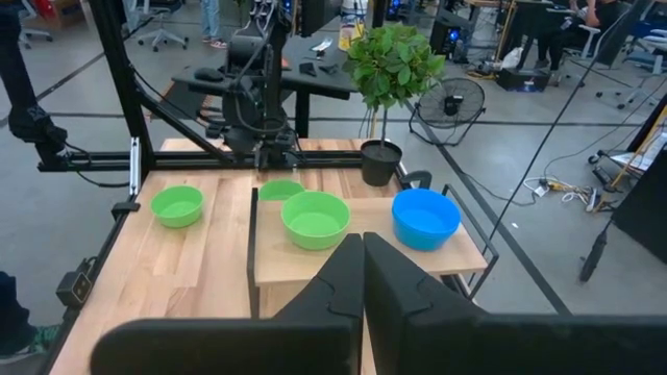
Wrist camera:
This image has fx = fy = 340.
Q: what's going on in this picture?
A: a robot workspace with a wooden table and raised shelf holding some plastic bowls and a potted plant, with a fan, chairs and people in the room behind it.
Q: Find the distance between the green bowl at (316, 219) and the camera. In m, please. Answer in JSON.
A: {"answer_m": 0.62}
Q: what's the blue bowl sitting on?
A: the raised wooden shelf
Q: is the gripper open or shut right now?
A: it looks closed, with the fingers together.
